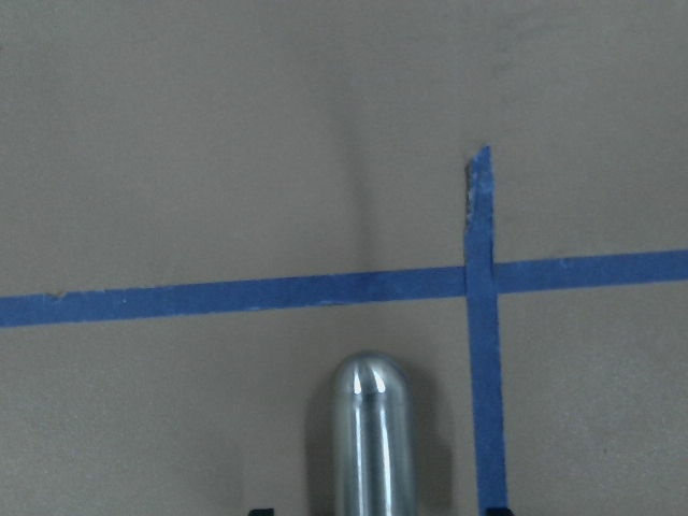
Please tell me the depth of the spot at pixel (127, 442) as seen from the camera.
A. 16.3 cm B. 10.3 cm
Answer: A
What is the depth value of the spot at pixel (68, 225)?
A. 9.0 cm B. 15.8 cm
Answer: B
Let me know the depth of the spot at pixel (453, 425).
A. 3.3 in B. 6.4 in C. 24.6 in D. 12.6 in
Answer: B
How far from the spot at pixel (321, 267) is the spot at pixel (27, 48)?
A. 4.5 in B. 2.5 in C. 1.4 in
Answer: A
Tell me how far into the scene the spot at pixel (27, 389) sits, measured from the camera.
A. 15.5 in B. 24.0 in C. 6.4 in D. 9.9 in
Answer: C
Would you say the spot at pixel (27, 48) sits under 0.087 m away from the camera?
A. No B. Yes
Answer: A
